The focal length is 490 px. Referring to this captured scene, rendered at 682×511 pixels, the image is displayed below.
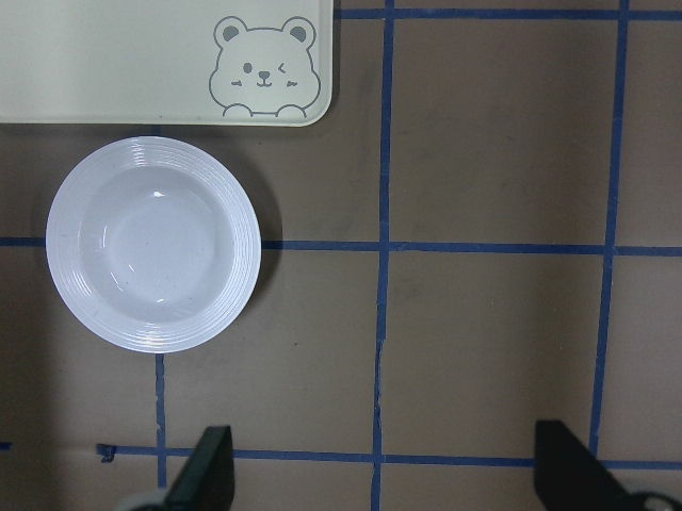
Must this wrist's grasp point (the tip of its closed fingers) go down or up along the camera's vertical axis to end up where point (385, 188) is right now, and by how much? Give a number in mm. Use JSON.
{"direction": "up", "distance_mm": 127}

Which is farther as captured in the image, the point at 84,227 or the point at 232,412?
the point at 232,412

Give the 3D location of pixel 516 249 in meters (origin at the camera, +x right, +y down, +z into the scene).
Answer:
(0.179, -0.003, 0.523)

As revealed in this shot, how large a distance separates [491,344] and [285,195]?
275 millimetres

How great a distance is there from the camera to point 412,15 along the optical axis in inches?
19.76

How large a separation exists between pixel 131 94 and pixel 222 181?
0.140 meters

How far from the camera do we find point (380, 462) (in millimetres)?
552

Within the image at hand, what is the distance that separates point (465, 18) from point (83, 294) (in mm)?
486

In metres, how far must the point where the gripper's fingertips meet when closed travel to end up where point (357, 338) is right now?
0.380

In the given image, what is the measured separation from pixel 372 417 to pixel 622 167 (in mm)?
377

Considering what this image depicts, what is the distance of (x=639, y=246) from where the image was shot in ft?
1.703

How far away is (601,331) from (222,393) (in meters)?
0.420

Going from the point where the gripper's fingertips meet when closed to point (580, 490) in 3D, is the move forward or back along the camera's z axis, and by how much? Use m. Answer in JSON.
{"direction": "back", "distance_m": 0.041}

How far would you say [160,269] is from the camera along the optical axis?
0.532 meters

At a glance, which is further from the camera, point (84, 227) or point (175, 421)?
point (175, 421)

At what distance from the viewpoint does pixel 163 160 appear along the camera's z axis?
49.6 centimetres

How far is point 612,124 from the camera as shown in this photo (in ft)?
1.663

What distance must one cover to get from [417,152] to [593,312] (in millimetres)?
255

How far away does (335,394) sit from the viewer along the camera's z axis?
546 millimetres

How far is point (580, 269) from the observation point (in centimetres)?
52.4

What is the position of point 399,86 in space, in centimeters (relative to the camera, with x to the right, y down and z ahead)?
(5.3, -17.1, 50.9)

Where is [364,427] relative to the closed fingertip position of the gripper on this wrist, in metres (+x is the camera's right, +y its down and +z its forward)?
(0.009, 0.135, 0.389)

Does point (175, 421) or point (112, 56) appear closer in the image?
point (112, 56)

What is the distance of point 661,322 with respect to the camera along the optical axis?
52.7 cm

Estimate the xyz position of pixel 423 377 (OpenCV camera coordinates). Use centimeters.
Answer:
(8.4, 13.7, 54.1)
